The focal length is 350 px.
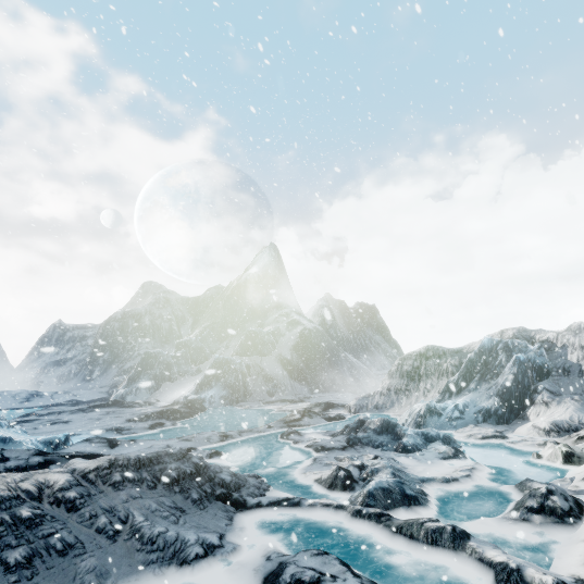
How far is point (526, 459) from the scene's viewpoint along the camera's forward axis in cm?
1303

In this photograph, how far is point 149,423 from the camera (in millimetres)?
25925

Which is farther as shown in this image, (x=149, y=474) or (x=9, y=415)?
(x=9, y=415)

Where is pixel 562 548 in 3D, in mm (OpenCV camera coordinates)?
(5136, 4883, 6454)

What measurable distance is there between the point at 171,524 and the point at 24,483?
351cm

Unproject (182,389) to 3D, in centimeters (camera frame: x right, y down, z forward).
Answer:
(-1464, 1336, 4781)

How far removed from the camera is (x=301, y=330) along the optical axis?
5683cm

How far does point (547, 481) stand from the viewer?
1067cm

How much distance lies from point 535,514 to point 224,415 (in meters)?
29.7

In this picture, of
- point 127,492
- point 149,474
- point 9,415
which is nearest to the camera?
point 127,492

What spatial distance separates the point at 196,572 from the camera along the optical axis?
6527 millimetres

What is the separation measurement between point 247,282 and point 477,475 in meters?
67.6

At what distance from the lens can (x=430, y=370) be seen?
28243mm

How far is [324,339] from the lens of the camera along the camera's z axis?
55.6m

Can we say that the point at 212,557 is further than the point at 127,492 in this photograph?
No

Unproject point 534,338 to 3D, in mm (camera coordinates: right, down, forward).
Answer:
(17755, 3528, 24709)

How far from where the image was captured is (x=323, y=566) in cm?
580

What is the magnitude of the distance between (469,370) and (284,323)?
4019cm

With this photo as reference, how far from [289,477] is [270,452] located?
5.24 m

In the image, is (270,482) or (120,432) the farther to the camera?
(120,432)

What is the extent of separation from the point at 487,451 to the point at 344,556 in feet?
34.0

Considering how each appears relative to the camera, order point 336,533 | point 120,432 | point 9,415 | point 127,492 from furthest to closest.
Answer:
1. point 9,415
2. point 120,432
3. point 127,492
4. point 336,533

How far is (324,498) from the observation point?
9.54 meters
